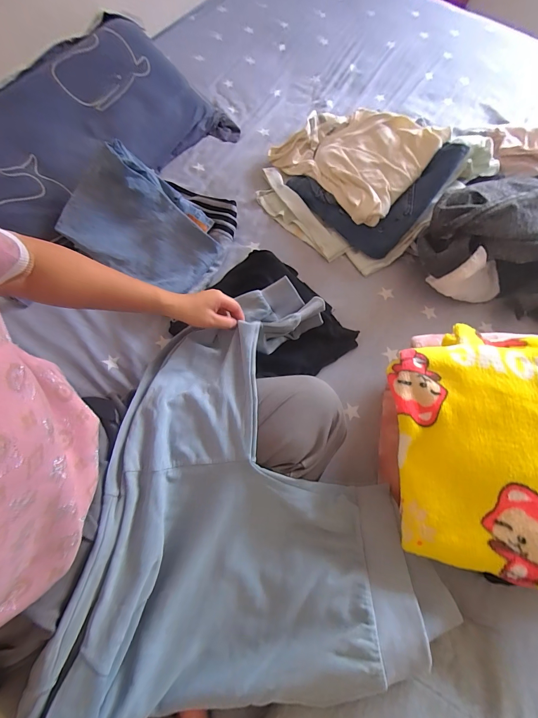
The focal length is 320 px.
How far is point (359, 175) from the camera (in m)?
0.660
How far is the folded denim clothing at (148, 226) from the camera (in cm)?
64.4
